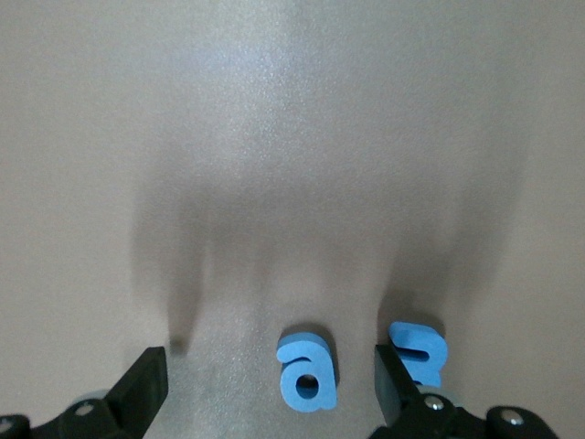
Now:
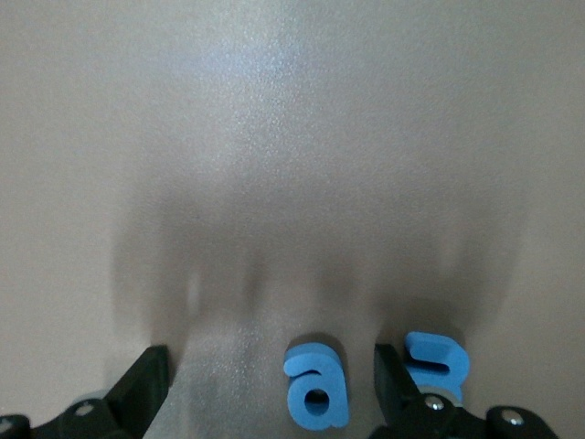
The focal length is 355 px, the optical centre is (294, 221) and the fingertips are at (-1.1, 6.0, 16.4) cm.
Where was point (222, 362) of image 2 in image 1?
[220, 350]
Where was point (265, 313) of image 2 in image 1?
[260, 305]
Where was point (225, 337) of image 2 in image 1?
[223, 327]
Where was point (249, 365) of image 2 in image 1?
[245, 353]
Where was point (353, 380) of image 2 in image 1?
[341, 367]
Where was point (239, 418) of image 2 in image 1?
[237, 402]
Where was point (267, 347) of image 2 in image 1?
[261, 337]
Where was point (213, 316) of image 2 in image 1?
[212, 308]
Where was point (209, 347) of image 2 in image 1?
[209, 336]
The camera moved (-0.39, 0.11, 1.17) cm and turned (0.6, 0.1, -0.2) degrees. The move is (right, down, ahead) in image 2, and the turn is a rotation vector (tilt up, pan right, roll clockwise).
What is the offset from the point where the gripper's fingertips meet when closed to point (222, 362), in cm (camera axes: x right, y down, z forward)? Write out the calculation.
In image 1: (220, 350)
Lens distortion: small
Corrected for the turn = (220, 350) rotated by (-0.6, -0.1, 0.2) degrees = (219, 354)
Disparity in y = 354 - 362 = -8 px, too small to triangulate
Depth by eye ≈ 14.8 cm
Right of the camera = (x - centre x) · depth / focal length = (222 - 294) · 14.8 / 355 = -3.0 cm
Down from the camera = (y - centre y) · depth / focal length = (362 - 221) · 14.8 / 355 = 5.9 cm
From the fingertips = (right, down, depth) - fingertips = (-3.0, 5.9, 14.8) - (-1.1, 6.0, 16.4) = (-1.9, -0.1, -1.6) cm
Between the fingers? yes
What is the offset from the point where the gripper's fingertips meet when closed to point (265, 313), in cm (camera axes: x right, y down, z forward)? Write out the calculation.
In image 1: (260, 305)
Lens distortion: small
Corrected for the turn = (260, 305) rotated by (-0.6, -0.1, 0.2) degrees = (259, 309)
Disparity in x = 259 - 265 = -6 px, too small to triangulate
Depth by eye ≈ 14.5 cm
Right of the camera = (x - centre x) · depth / focal length = (265 - 294) · 14.5 / 355 = -1.2 cm
Down from the camera = (y - centre y) · depth / focal length = (313 - 221) · 14.5 / 355 = 3.8 cm
From the fingertips = (right, down, depth) - fingertips = (-1.2, 3.8, 14.5) - (-1.1, 6.0, 16.4) = (-0.1, -2.2, -1.9) cm
Between the fingers? no
